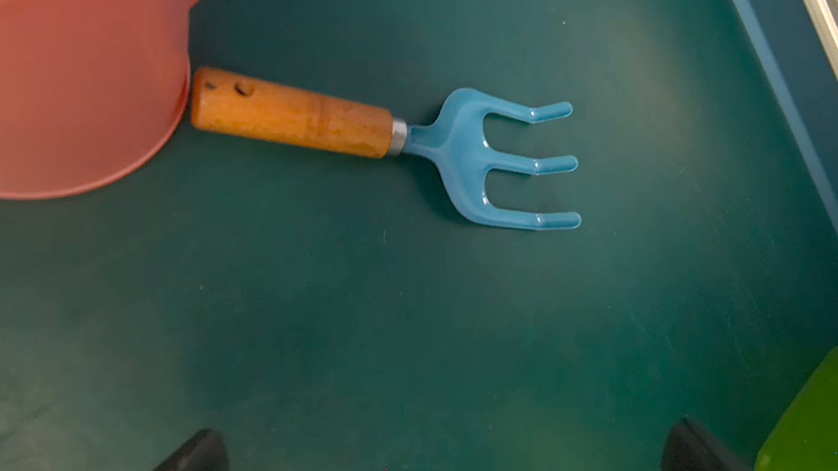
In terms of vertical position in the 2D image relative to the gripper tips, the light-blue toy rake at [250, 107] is further up.
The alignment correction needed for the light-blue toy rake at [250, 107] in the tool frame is 7 cm to the left and 4 cm up.
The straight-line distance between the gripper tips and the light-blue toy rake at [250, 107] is 13 cm.
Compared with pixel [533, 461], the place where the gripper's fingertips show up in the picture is higher.
